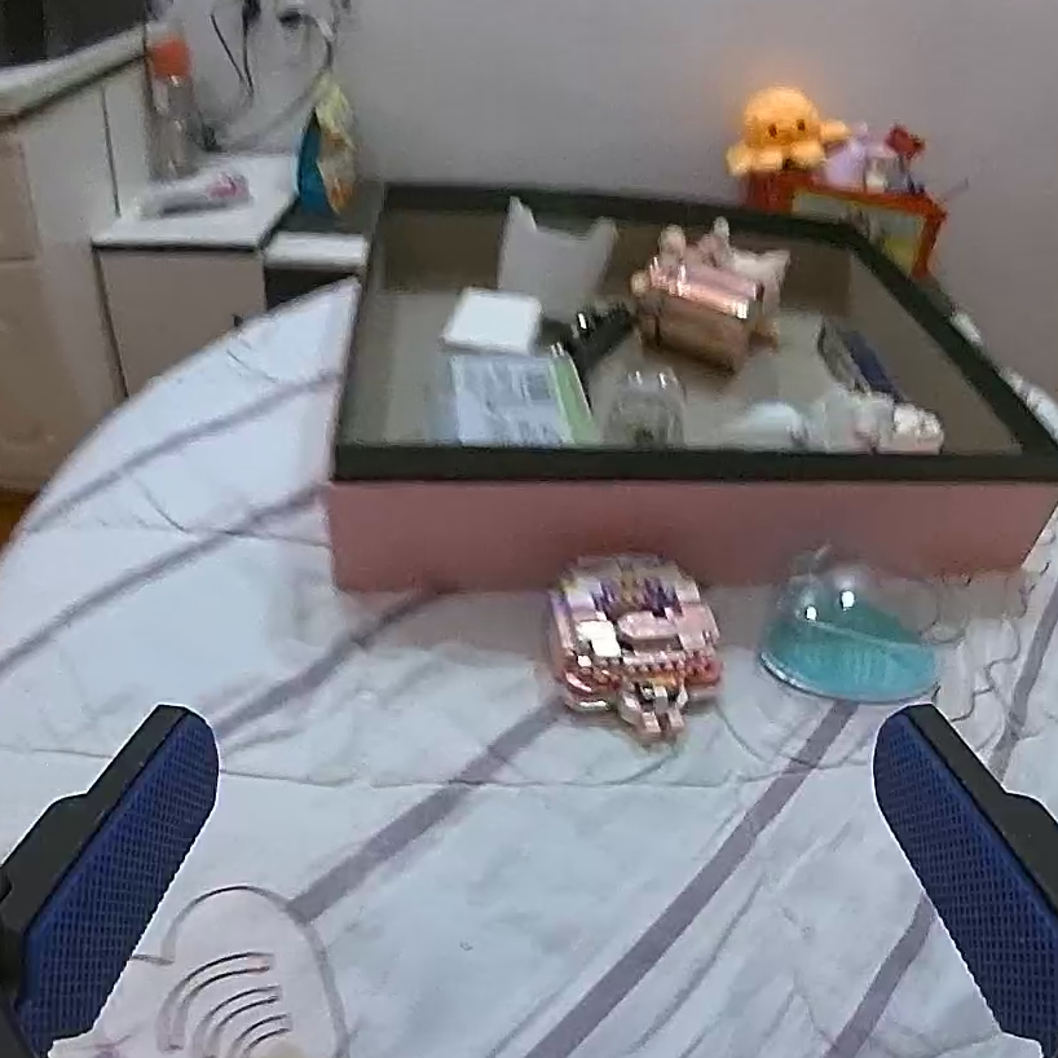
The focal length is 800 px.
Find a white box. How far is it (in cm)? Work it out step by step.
Position in the image: (492, 318)
Edges: (449, 318), (541, 325)
Size in pixels = sqrt((541 - 449)**2 + (325 - 318)**2) = 92 px
True size ~ 4.1 cm
Distance = focal length * true size / size in pixels = 800 * 4.1 / 92 = 35.7 cm
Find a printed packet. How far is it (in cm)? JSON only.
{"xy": [510, 395], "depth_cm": 29.4}
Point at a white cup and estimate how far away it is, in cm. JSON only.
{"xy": [551, 247], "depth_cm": 37.1}
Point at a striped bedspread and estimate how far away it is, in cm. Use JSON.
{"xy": [558, 926], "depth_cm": 17.8}
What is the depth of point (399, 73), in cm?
128.8
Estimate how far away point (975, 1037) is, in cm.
15.1
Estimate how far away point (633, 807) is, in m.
0.21
